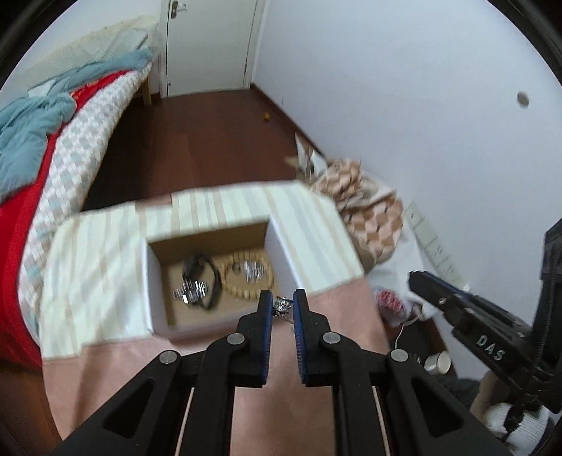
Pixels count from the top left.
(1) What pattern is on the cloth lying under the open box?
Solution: Wide stripes
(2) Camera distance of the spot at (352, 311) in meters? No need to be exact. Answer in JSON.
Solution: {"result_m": 0.31}
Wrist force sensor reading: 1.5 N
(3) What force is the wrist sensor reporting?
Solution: 1.5 N
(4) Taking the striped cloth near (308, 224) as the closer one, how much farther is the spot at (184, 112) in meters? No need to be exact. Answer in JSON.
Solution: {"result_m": 1.10}
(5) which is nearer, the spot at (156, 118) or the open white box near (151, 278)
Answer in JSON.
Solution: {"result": "open white box near (151, 278)"}
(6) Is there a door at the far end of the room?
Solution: Yes, there is a white door at the far end.
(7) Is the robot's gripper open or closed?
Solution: Nearly closed, with a narrow gap
